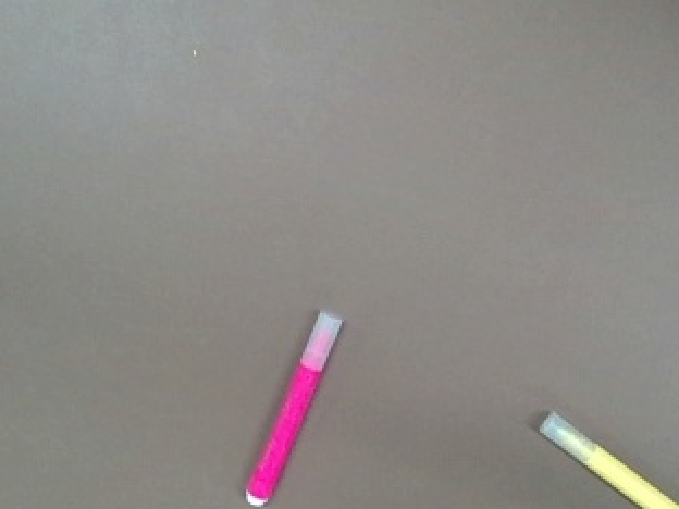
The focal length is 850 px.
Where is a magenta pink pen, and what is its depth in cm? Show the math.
Location: (305, 379)
Edge pixels: (254, 506), (332, 317)
Size in the image = sqrt((332 - 254)**2 + (506 - 317)**2) = 204 px
True size ~ 13.5 cm
Distance = focal length * true size / size in the image = 850 * 13.5 / 204 = 56.2 cm
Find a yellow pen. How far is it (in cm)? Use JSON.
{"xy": [558, 429], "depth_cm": 54.7}
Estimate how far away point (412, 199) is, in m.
0.54
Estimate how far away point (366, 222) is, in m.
0.54
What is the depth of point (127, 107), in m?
0.54
